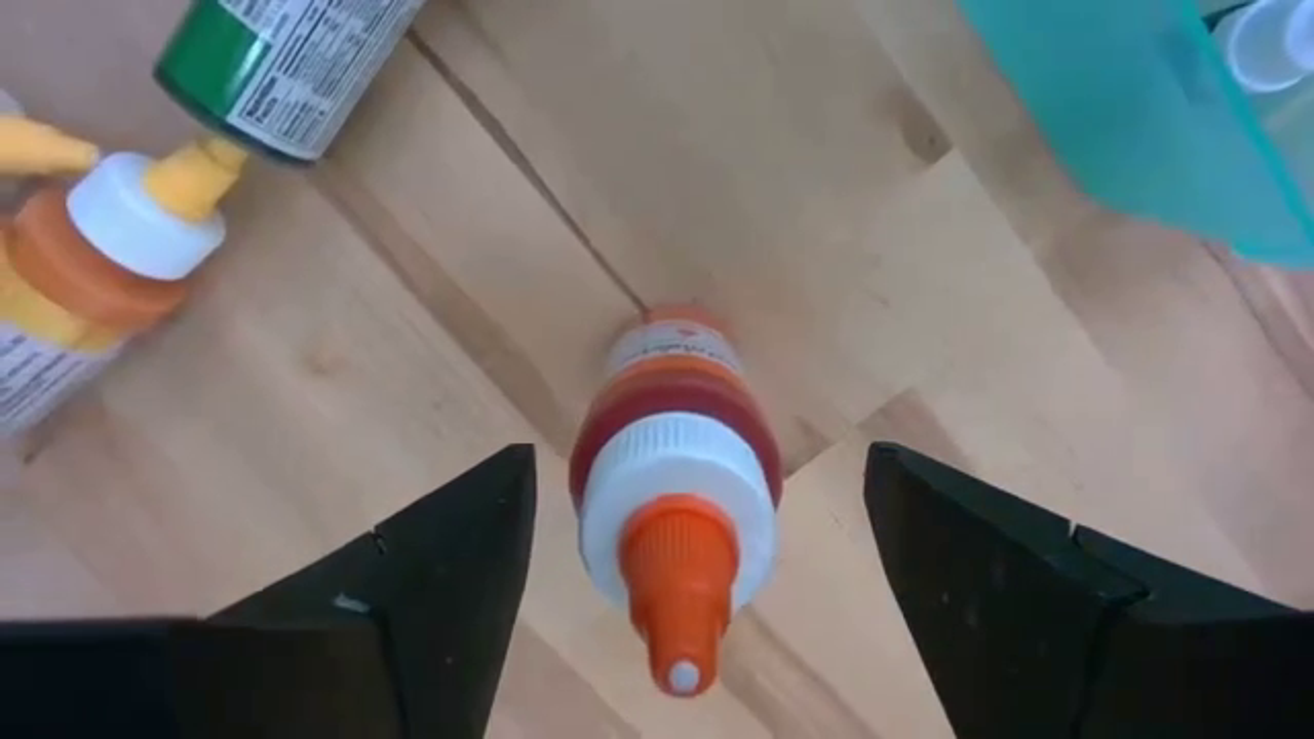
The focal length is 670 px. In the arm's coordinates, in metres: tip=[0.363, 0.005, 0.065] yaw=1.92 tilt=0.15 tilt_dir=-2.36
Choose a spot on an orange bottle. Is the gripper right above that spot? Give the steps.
Orange bottle: at (674, 483)
Where the gripper would land: (721, 482)
Offset right in the image ≈ -0.007 m
Offset up in the image ≈ 0.005 m
Image right, in the arm's axes = (cos(yaw), sin(yaw)) = (cos(1.92), sin(1.92)) = (-0.342, 0.940)
Image up, in the arm's axes = (-sin(yaw), cos(yaw)) = (-0.940, -0.342)
Move = offset right × image right + offset up × image up = -0.007 × (-0.342, 0.940) + 0.005 × (-0.940, -0.342) = (-0.002, -0.008) m
New position = tip + move = (0.363, 0.005) + (-0.002, -0.008) = (0.361, -0.003) m
Length of the move = √((-0.002)² + (-0.008)²) = 0.008 m
Lined up (within 0.02 m)? 0.008 < 0.02, so yes
